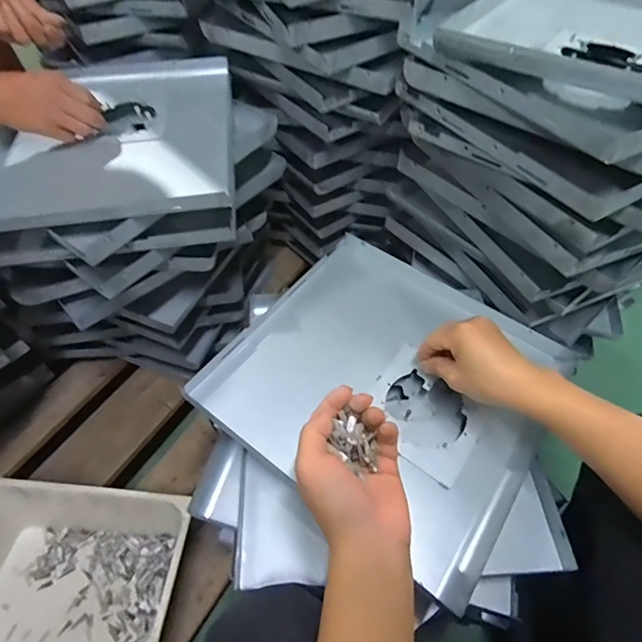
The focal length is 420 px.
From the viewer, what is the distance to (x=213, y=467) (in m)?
0.489

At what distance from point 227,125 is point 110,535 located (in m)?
0.620

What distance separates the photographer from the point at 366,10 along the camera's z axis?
545 millimetres

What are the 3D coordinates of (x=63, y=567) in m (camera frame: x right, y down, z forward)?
(-0.359, 0.343, 0.582)

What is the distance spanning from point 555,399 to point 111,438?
26.92 inches

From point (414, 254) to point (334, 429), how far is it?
0.437 metres

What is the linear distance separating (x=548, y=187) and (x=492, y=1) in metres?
0.284

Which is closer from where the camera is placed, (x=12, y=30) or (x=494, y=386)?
(x=494, y=386)

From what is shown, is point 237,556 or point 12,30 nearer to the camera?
point 237,556

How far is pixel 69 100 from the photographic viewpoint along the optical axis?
1.768 ft

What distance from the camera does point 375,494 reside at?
31.4 cm

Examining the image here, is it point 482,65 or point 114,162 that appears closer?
point 482,65

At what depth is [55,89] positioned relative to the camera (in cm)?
52.5

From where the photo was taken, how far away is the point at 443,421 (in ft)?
1.661

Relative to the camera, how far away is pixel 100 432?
0.713 meters

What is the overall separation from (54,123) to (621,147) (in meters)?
0.647

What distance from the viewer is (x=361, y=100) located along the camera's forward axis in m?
0.617

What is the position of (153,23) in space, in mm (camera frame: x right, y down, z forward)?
(-282, -503, 704)

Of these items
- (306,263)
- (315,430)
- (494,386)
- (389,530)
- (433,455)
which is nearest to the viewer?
(389,530)

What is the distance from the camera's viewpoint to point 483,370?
419mm

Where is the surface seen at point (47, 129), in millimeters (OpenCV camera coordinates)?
(-356, -250, 544)

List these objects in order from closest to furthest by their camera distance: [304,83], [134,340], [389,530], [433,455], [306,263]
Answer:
[389,530], [433,455], [304,83], [134,340], [306,263]

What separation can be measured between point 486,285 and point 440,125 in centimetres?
23.0
